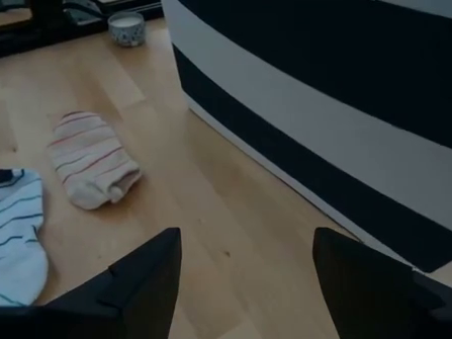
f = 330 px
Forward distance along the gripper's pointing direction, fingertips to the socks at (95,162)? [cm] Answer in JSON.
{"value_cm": 23.2}
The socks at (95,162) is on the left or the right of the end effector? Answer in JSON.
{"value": "left"}
